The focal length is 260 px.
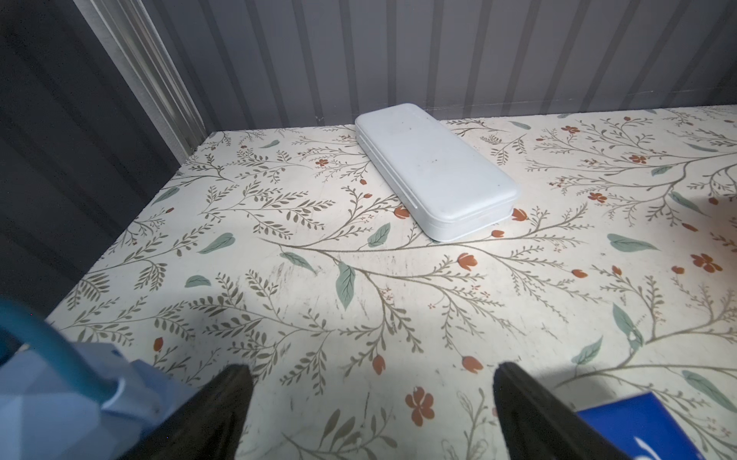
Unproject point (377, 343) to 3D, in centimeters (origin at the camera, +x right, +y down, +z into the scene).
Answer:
(0.6, 7.0, 17.1)

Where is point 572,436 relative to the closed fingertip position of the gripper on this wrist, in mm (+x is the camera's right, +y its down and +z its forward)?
(49, -4, -34)

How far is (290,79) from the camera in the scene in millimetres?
371

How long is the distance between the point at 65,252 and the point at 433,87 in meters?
0.463

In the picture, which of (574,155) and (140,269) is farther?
(574,155)

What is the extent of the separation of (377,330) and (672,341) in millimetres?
181

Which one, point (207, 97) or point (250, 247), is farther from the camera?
point (207, 97)

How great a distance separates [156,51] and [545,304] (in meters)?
0.515

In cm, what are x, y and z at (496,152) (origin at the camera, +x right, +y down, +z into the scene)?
(15.0, -8.5, 30.2)

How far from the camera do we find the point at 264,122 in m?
0.415

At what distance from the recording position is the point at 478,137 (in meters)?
0.328

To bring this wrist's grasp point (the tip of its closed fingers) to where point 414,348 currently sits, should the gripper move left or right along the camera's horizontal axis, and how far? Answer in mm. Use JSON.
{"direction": "right", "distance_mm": 30}

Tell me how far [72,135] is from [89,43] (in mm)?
108

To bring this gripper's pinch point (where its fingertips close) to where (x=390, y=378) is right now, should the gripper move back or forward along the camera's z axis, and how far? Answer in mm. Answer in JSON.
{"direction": "forward", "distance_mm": 61}

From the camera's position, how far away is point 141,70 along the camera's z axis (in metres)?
0.340

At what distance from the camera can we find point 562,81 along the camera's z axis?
14.13 inches

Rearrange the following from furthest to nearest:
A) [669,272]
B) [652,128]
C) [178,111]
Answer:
[178,111]
[652,128]
[669,272]

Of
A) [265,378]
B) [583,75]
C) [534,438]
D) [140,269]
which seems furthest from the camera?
[583,75]

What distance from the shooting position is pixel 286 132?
377 mm

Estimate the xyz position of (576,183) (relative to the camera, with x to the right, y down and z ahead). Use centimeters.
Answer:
(20.9, -4.4, 25.9)

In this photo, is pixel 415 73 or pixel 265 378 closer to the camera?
pixel 265 378

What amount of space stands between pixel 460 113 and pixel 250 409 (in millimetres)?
415

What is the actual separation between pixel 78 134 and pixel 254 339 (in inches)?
12.06

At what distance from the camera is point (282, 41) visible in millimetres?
342

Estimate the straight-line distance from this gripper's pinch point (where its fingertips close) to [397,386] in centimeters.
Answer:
7.1

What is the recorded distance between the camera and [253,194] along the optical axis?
284mm

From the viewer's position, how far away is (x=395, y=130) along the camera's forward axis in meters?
0.291
